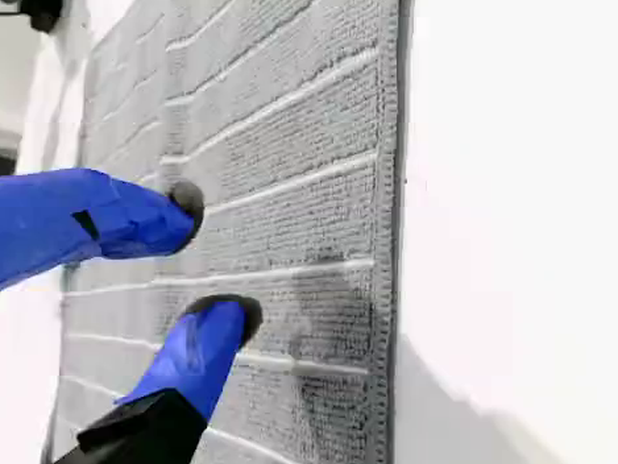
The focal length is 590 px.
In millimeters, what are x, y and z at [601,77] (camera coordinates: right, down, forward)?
(49, -26, 103)

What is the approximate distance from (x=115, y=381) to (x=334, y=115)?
0.19 meters

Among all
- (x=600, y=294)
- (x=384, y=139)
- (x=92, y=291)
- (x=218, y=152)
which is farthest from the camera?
(x=92, y=291)

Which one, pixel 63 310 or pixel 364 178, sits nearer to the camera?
pixel 364 178

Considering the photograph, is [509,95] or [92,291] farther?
[92,291]

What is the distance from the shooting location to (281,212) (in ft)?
0.58

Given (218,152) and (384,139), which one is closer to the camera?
(384,139)

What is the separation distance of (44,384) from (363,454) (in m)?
0.37

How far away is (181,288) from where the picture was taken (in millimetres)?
230

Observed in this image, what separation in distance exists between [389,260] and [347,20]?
66 mm

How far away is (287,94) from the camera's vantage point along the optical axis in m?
0.18

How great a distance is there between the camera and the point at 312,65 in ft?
0.56

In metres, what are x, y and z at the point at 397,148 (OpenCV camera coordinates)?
(0.021, -0.020, 0.141)

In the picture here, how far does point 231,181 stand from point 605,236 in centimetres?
13.2

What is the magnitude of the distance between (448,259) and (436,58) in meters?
0.04

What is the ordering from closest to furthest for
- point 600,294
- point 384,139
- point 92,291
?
1. point 600,294
2. point 384,139
3. point 92,291

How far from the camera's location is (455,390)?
0.12 m

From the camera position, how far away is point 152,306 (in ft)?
0.84

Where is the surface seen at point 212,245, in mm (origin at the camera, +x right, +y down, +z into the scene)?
(-34, 5, 211)

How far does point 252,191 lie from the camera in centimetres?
19.3

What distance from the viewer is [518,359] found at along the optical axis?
10.9 cm

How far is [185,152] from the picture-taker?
0.24m
